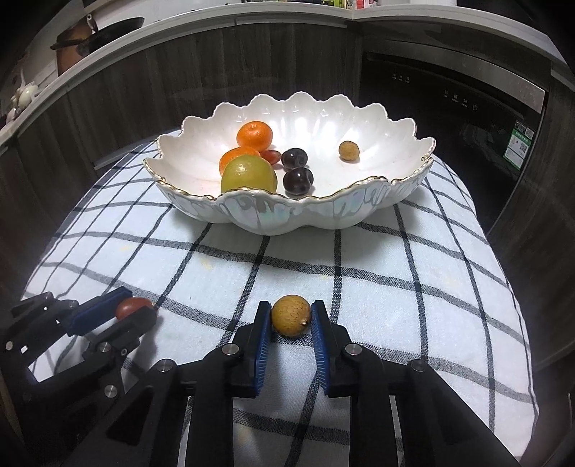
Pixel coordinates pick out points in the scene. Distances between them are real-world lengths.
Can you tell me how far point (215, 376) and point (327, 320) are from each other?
5.8 cm

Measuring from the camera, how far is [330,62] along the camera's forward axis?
0.538 meters

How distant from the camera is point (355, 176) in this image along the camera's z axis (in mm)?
226

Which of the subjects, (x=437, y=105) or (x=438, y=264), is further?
(x=437, y=105)

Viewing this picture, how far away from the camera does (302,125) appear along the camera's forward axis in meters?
0.291

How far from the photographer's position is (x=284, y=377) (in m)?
0.108

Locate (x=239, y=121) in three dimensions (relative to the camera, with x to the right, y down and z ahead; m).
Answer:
(-0.075, -0.184, 0.281)

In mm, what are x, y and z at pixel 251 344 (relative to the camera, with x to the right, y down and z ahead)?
(-16, 40, 83)

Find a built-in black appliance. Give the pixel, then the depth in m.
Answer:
[449, 107], 0.321 m

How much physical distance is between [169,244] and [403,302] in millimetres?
194

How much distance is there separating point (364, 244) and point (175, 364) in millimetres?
152

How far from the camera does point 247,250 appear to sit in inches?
6.76

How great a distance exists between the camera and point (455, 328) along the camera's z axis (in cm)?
11.3

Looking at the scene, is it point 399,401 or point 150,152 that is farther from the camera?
point 150,152

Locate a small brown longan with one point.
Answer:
(348, 151)

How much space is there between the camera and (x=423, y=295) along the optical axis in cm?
13.4

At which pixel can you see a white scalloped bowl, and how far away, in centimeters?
(287, 215), 12.1 centimeters

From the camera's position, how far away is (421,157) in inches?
6.21

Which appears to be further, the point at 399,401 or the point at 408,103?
the point at 408,103

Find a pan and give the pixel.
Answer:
(107, 28)

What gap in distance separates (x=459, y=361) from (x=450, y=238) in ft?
0.374
